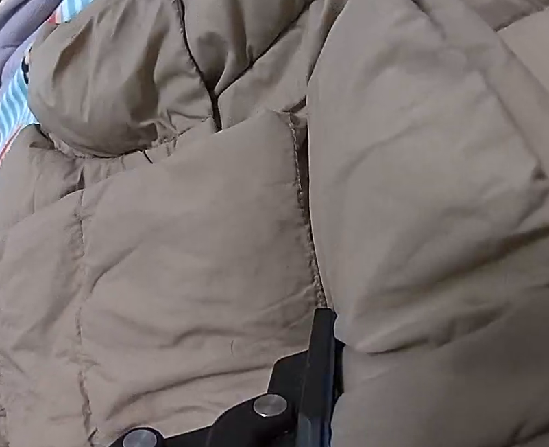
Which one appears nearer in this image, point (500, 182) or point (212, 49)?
point (500, 182)

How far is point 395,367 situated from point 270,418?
25mm

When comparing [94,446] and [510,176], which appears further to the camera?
[94,446]

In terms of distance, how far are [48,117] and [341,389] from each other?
0.20 metres

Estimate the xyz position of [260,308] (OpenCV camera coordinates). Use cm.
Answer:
(-0.4, 2.4, 12.0)

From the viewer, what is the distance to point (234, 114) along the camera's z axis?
158 mm

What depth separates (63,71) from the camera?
0.18 m

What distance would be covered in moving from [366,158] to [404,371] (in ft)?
0.14

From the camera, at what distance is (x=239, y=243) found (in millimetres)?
124

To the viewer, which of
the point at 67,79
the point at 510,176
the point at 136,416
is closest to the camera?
the point at 510,176

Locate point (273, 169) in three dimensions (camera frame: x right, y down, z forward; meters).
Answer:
(0.000, -0.016, 0.129)

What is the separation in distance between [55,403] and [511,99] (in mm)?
196

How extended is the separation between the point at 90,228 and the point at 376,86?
0.13 meters

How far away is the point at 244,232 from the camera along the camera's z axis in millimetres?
125

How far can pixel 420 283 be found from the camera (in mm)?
68

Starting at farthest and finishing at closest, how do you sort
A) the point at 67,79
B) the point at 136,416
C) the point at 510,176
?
the point at 67,79, the point at 136,416, the point at 510,176

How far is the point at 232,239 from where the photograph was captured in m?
0.12

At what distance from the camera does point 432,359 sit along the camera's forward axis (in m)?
0.06

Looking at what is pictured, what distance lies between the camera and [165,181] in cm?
14.4

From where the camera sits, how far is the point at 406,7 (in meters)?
0.09

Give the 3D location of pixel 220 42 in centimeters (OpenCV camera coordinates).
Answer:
(-2.2, -6.8, 15.0)

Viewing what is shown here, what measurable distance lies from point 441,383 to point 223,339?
0.08m
